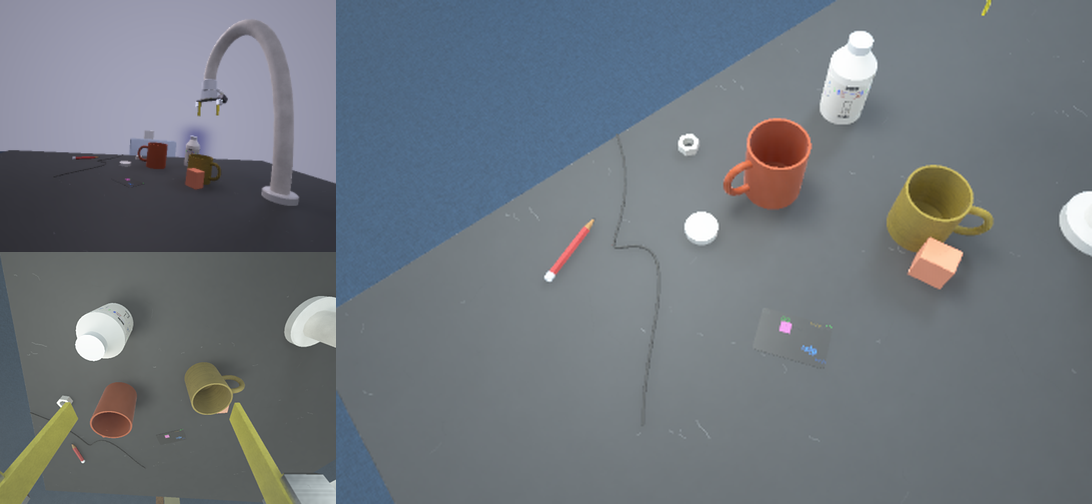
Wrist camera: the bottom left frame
the nut at (64, 399) distance from viewpoint (centimeters) = 34.3
left/right shift for the bottle at (103, 332) (centimeters) = 6.6 left
forward distance from the jaw tips along the tool axis to the bottle at (103, 332) (centimeters) = 10.8
forward gap from the gripper tips along the tool axis to the mug at (116, 403) (centimeters) = 14.7
